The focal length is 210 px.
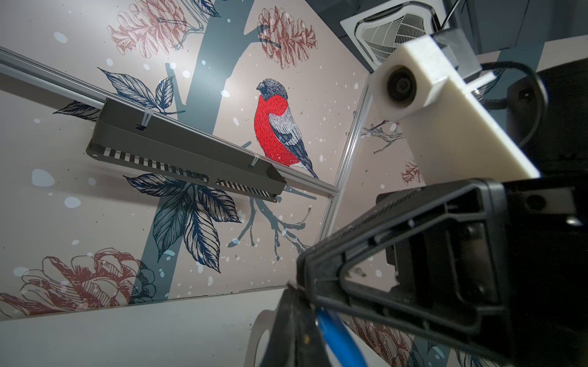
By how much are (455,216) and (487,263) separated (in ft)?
0.065

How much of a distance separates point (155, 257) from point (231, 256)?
224 millimetres

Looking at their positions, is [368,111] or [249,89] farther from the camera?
[368,111]

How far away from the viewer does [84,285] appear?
465 millimetres

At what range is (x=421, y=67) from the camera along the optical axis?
0.097 meters

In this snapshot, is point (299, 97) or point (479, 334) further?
point (299, 97)

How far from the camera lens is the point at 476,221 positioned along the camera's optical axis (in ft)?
0.271

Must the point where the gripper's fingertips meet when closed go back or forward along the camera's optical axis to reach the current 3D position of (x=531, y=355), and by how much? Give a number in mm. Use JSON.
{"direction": "back", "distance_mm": 22}

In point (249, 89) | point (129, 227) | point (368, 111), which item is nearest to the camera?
point (129, 227)

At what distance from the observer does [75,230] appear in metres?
0.441

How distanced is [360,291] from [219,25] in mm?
667

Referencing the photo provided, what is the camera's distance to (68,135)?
1.345 feet

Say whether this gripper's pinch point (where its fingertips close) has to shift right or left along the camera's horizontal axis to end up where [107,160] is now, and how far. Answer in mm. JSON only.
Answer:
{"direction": "left", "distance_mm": 301}

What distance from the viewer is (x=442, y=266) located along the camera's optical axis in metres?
0.088

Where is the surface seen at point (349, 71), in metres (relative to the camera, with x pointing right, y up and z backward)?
(0.239, 0.425, -0.872)

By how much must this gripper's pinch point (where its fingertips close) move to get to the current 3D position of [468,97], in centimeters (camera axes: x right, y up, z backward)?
(8.5, 8.7, -0.4)

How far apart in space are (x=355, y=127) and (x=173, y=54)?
0.721 m

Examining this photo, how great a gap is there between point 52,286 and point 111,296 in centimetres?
10.8

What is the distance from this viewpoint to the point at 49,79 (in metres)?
0.351

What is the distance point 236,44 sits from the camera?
1.917ft

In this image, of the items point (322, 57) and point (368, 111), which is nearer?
point (322, 57)

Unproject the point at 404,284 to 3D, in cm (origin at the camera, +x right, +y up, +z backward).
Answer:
(5.8, -5.1, -10.7)

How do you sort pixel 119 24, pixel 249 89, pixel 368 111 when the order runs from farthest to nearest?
pixel 368 111, pixel 249 89, pixel 119 24

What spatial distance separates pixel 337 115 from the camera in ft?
2.883

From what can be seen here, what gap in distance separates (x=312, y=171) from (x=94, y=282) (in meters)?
0.705

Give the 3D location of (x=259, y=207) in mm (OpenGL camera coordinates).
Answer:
(-117, -93, -734)

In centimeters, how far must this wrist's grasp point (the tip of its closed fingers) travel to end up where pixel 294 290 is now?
0.9
